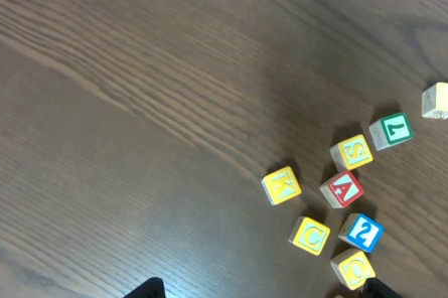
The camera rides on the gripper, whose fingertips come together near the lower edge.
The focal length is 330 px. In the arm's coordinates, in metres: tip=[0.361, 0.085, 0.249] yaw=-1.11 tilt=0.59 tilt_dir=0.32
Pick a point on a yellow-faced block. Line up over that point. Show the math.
Yellow-faced block: at (281, 185)
Spot straight below the gripper: (234, 243)
Gap right in the image: about 0.044 m
Gap up in the image: about 0.059 m
Image right, in the arm's axes = (cos(yaw), sin(yaw)) = (cos(-1.11), sin(-1.11)) = (0.445, -0.896)
Image up, in the arm's axes = (-sin(yaw), cos(yaw)) = (0.896, 0.445)
Move = gap right * image right + gap up * image up = 0.044 * (0.445, -0.896) + 0.059 * (0.896, 0.445) = (0.072, -0.013) m
Goal = tip + move = (0.361, 0.085) + (0.072, -0.013) = (0.433, 0.072) m
Distance to move = sqrt(0.072^2 + (-0.013)^2) = 0.073 m
Already lined up (within 0.02 m)? 0.073 >= 0.02, so no
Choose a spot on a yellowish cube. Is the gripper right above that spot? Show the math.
Yellowish cube: at (310, 233)
Spot straight below the gripper: (234, 243)
Gap right in the image: about 0.074 m
Gap up in the image: about 0.012 m
Image right, in the arm's axes = (cos(yaw), sin(yaw)) = (cos(-1.11), sin(-1.11)) = (0.445, -0.896)
Image up, in the arm's axes = (-sin(yaw), cos(yaw)) = (0.896, 0.445)
Move = gap right * image right + gap up * image up = 0.074 * (0.445, -0.896) + 0.012 * (0.896, 0.445) = (0.044, -0.061) m
Goal = tip + move = (0.361, 0.085) + (0.044, -0.061) = (0.405, 0.024) m
Distance to move = sqrt(0.044^2 + (-0.061)^2) = 0.075 m
Lined up (within 0.02 m)? 0.075 >= 0.02, so no
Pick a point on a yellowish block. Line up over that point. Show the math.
Yellowish block: at (442, 99)
Spot straight below the gripper: (234, 243)
Gap right in the image: about 0.219 m
Gap up in the image: about 0.157 m
Image right, in the arm's axes = (cos(yaw), sin(yaw)) = (cos(-1.11), sin(-1.11)) = (0.445, -0.896)
Image up, in the arm's axes = (-sin(yaw), cos(yaw)) = (0.896, 0.445)
Move = gap right * image right + gap up * image up = 0.219 * (0.445, -0.896) + 0.157 * (0.896, 0.445) = (0.238, -0.126) m
Goal = tip + move = (0.361, 0.085) + (0.238, -0.126) = (0.599, -0.041) m
Distance to move = sqrt(0.238^2 + (-0.126)^2) = 0.269 m
Already lined up (within 0.02 m)? 0.269 >= 0.02, so no
